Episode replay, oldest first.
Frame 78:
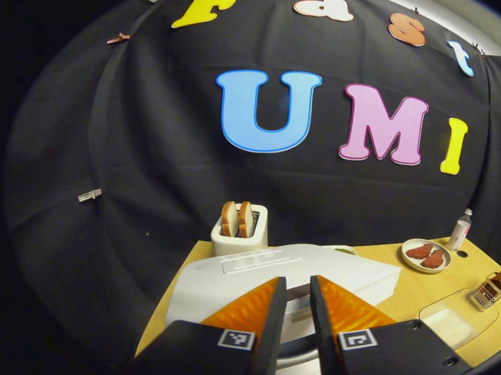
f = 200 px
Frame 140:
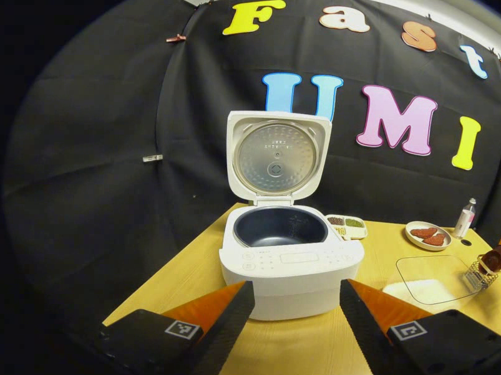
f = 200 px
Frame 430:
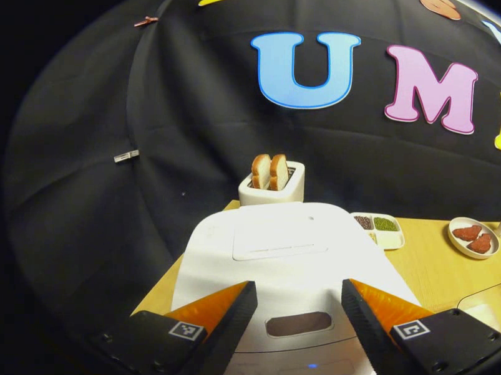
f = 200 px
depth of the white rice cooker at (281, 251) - 0.238 m.
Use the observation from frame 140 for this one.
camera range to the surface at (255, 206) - 0.502 m.
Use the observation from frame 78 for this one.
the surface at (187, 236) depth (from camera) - 0.721 m.
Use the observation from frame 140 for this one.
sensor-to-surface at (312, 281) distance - 0.233 m.
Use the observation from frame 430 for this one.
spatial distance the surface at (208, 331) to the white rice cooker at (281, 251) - 0.173 m.
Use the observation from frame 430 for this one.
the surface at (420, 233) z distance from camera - 0.422 m.
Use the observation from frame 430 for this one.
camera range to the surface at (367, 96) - 0.427 m.
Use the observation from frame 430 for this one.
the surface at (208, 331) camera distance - 0.077 m.
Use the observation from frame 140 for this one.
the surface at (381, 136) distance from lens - 0.640 m.
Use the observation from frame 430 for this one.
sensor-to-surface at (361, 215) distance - 0.546 m.
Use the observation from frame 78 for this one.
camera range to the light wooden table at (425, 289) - 0.325 m.
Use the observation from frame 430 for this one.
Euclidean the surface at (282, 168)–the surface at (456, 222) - 0.633 m.
